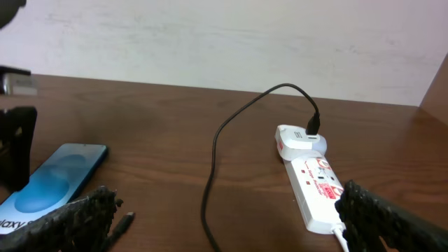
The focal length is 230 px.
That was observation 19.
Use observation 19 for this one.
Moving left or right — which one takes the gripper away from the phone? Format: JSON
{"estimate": "right"}
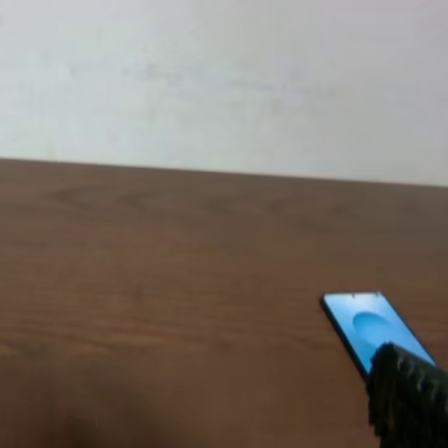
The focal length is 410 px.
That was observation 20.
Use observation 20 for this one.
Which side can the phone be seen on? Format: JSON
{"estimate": "right"}
